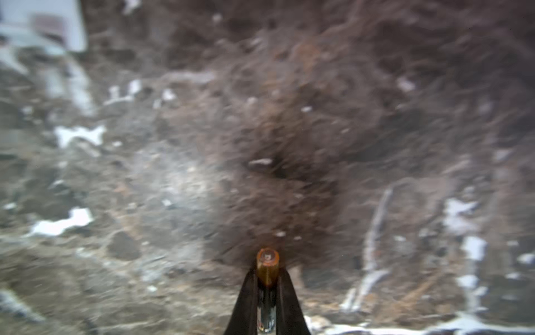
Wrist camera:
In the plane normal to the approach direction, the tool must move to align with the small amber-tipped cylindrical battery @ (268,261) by 0.2 cm to the right and 1.6 cm up.
